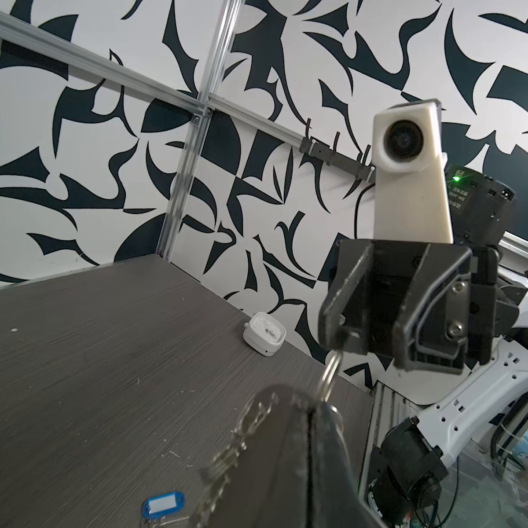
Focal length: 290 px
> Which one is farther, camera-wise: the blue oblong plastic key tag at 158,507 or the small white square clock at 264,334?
The small white square clock
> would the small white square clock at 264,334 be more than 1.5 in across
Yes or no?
Yes
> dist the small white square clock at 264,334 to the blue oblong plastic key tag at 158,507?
About 35.7 cm
